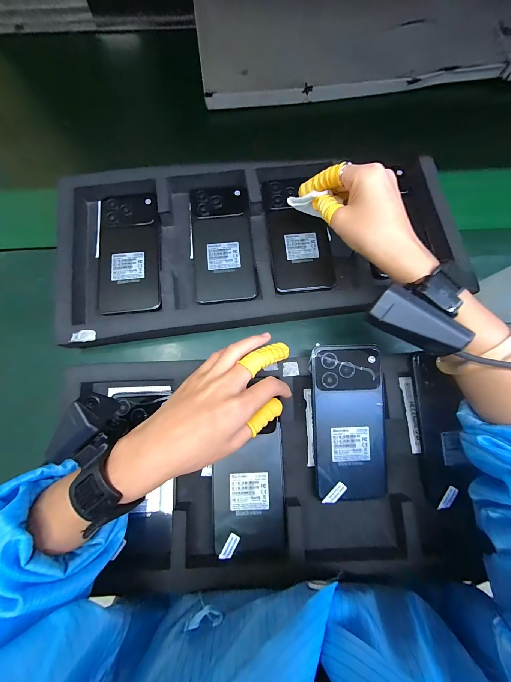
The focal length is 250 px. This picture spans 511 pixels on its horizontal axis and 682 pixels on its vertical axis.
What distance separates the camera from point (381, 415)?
273 mm

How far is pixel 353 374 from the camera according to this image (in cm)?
27.0

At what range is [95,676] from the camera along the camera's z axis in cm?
17.5

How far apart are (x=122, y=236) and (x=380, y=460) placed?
0.401 m

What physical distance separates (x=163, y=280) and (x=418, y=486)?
14.49 inches

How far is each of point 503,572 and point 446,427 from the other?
0.115 m

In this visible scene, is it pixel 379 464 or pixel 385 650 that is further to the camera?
pixel 379 464

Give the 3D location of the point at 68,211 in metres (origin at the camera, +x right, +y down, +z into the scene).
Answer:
(-0.229, -0.159, 0.312)

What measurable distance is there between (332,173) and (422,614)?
1.244ft

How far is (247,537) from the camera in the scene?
25.8 cm

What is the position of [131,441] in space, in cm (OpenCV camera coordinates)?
(-9.7, 7.9, 20.0)

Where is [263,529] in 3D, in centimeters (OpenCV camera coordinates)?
(0.9, 19.2, 25.9)

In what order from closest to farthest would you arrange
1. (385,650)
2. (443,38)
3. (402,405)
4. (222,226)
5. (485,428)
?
(385,650)
(485,428)
(402,405)
(222,226)
(443,38)

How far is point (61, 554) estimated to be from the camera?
0.203 m

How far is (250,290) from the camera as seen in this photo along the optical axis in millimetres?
307

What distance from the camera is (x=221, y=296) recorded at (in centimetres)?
30.4

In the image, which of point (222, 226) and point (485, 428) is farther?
point (222, 226)

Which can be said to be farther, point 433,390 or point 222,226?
point 222,226

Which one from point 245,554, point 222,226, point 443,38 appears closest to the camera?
point 245,554

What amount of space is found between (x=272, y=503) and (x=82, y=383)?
0.796ft

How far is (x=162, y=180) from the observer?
0.323m

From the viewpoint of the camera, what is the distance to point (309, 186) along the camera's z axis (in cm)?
26.5

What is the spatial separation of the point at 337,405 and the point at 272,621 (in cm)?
17.4
